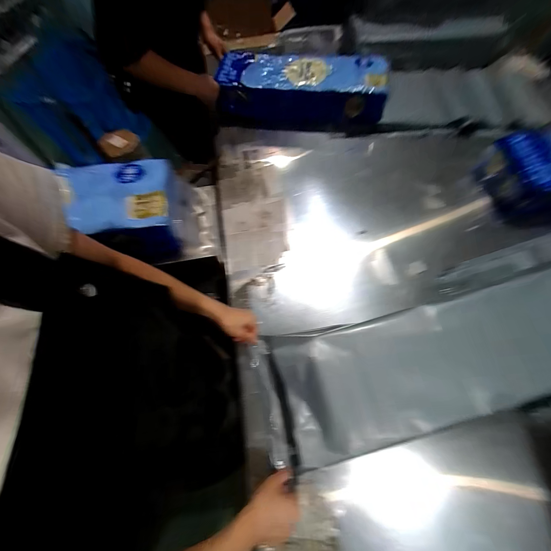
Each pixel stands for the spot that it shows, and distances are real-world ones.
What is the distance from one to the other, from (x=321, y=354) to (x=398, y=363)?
149mm

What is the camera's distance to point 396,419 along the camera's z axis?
0.418 meters

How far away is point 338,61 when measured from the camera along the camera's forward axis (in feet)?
2.653

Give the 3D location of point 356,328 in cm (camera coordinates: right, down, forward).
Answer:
(16.7, 10.9, 48.4)

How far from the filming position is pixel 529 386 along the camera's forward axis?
42.2 cm

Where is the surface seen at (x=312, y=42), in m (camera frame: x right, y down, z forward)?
(0.185, -1.163, 1.173)

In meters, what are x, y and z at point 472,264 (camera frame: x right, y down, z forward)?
(0.524, -0.030, 0.623)

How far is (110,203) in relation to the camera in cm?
51.9

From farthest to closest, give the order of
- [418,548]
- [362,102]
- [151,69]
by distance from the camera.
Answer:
[362,102]
[151,69]
[418,548]

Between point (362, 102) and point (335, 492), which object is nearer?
point (335, 492)

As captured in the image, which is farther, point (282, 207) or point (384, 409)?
point (282, 207)

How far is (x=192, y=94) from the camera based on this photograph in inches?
31.40

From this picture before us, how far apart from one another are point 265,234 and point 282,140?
43.4 centimetres

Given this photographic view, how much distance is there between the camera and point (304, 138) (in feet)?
2.856

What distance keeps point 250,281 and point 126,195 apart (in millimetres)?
352

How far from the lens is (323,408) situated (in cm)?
44.0

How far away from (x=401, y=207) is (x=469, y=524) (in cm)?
76.5

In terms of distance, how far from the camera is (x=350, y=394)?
44.1 cm

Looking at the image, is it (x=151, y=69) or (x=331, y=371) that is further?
(x=151, y=69)

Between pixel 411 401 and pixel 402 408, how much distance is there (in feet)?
0.072

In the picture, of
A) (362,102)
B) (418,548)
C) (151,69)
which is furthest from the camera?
(362,102)

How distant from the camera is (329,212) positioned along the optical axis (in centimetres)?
73.7

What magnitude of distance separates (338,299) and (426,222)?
1.282ft
